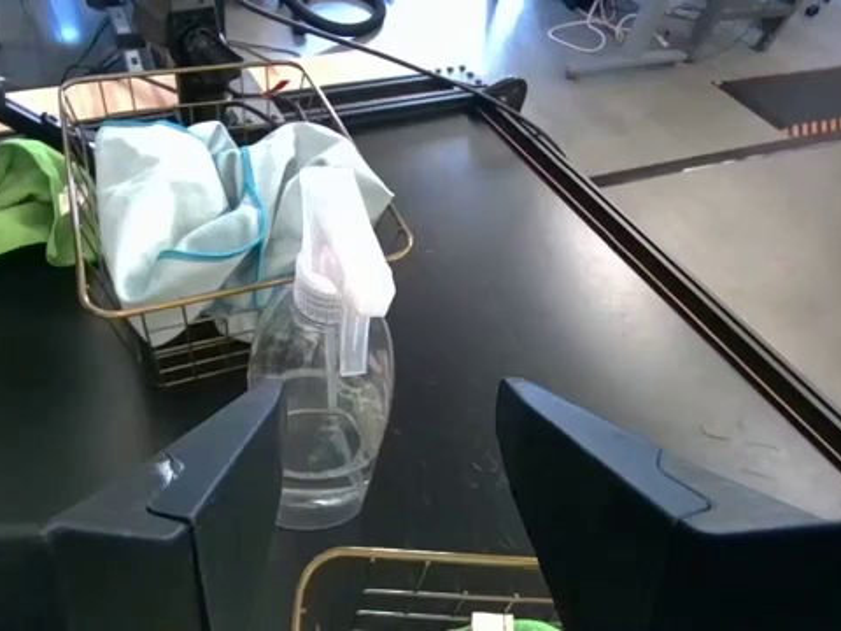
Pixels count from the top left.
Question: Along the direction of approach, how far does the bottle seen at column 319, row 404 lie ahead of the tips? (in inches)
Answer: Measured along the approach axis, the fingertips are short of the bottle seen at column 319, row 404 by 6.4 in.

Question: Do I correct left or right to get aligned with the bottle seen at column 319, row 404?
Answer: Horizontally, the bottle seen at column 319, row 404 is offset from the gripper to the left.

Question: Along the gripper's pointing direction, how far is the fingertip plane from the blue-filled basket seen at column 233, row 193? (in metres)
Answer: Along the gripper's pointing direction, the blue-filled basket seen at column 233, row 193 lies ahead of the fingertips by 0.363 m.

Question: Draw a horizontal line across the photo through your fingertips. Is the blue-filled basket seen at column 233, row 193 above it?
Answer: Yes.

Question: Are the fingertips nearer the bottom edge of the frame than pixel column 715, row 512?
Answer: No.

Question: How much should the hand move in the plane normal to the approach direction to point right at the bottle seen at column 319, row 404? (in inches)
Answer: In the gripper's frame, pointing the fingers straight at the bottle seen at column 319, row 404 calls for a shift of 1.1 in to the left and 3.6 in down.

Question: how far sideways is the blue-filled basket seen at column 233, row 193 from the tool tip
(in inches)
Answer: The sideways correction needed to align the end effector with the blue-filled basket seen at column 233, row 193 is 4.2 in to the left.

